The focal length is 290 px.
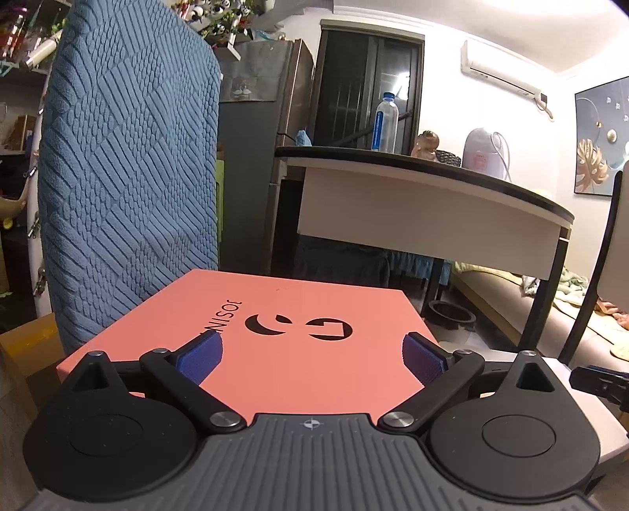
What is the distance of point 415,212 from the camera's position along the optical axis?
0.59 m

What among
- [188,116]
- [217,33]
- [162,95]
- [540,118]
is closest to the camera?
[162,95]

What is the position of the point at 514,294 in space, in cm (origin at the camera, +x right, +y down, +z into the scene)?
(105.5, 15.5, 126.6)

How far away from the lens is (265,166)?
1.80 m

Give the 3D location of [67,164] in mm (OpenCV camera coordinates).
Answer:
(-207, -84, 174)

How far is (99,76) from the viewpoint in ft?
0.61

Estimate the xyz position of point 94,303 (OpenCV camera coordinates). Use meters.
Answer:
(-0.208, 0.037, 0.224)

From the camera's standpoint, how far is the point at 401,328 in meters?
0.32

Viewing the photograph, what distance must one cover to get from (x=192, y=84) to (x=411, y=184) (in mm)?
460

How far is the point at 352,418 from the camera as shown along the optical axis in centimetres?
6.1

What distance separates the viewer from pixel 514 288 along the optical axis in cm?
128.6

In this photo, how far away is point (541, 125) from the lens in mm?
1926

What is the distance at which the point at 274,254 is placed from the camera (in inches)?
27.04

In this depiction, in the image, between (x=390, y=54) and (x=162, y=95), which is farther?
(x=390, y=54)

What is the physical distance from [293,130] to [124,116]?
1801mm

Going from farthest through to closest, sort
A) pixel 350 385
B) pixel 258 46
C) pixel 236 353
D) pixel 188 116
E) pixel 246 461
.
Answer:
pixel 258 46 > pixel 188 116 > pixel 236 353 > pixel 350 385 > pixel 246 461

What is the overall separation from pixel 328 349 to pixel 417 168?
1.262 feet

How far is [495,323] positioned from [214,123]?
1.67m

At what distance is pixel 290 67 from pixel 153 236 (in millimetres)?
1805

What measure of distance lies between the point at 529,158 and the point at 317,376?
2.90 metres

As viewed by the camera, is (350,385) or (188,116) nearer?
(350,385)

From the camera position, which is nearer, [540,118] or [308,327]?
[308,327]

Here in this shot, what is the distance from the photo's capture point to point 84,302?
210 mm
